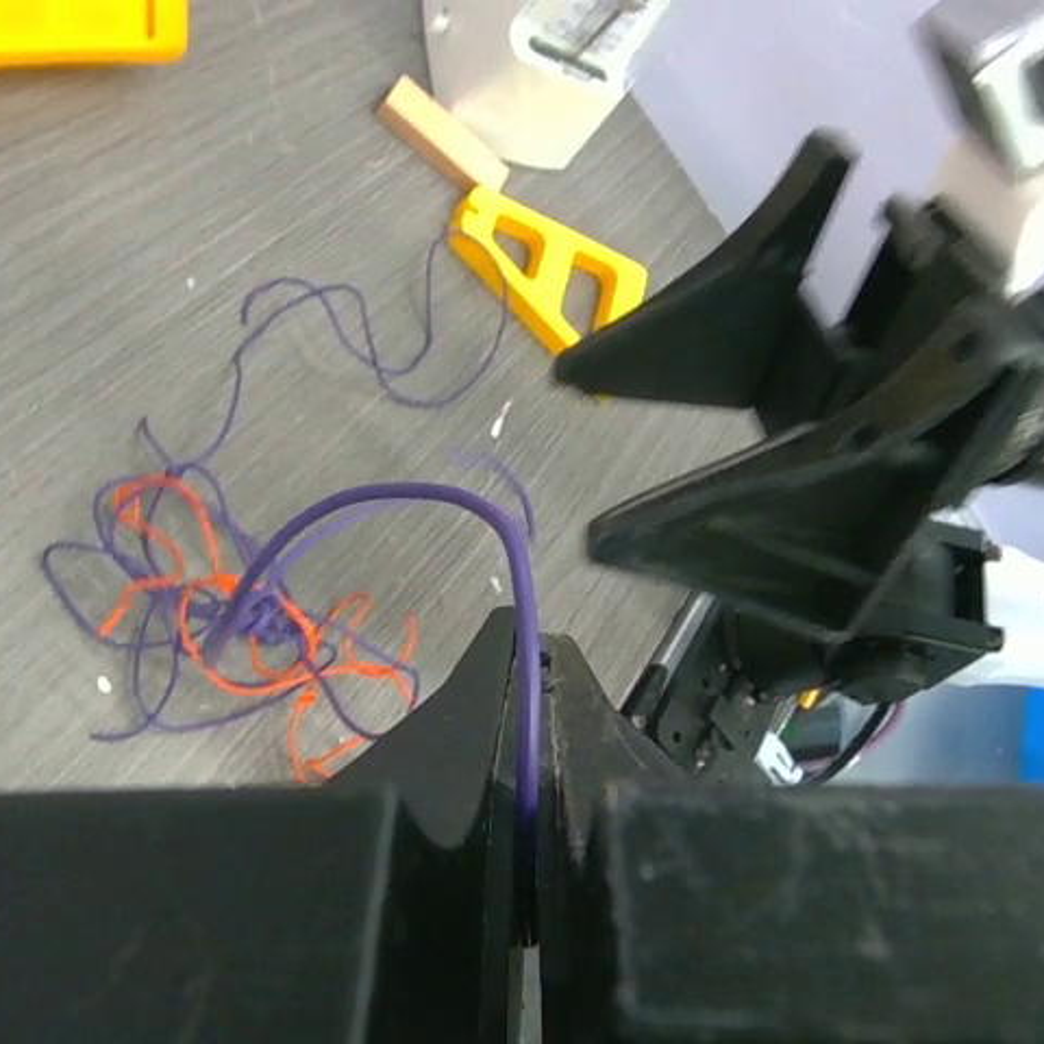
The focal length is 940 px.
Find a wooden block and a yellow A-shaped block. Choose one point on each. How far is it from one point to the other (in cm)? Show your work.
Wooden block: pixel (416, 118), depth ≈ 49.3 cm
Yellow A-shaped block: pixel (564, 251), depth ≈ 53.5 cm
Offset across the image ≈ 9.8 cm
Depth offset = 53.5 − 49.3 = 4.2 cm
Total distance = √(offset across the image² + depth offset²) = √(9.8² + 4.2²) = 10.7 cm
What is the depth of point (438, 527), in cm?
45.1
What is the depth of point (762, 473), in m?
0.247
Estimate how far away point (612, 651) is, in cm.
50.3
